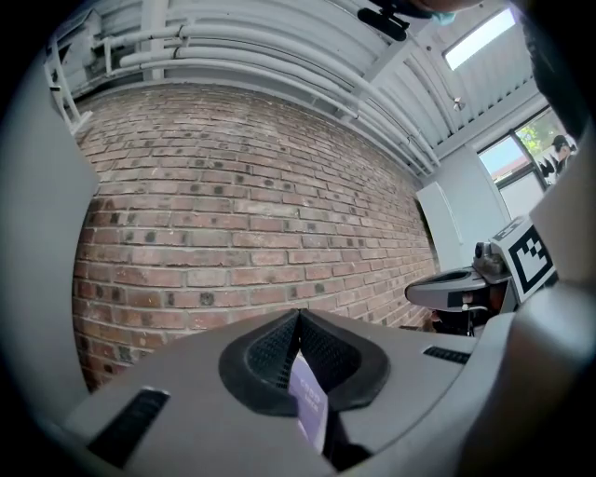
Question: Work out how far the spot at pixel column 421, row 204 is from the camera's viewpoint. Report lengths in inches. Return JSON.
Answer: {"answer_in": 48.4}

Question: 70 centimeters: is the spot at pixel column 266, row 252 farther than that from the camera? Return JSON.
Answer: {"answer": false}

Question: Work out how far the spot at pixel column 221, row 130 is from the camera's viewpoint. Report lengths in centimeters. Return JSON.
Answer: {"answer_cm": 51.8}

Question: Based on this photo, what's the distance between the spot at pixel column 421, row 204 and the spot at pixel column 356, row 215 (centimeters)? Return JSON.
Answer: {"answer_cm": 120.1}

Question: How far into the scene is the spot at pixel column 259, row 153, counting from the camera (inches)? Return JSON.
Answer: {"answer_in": 22.2}

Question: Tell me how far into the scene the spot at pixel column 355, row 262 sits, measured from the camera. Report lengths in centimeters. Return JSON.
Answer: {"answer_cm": 59.7}

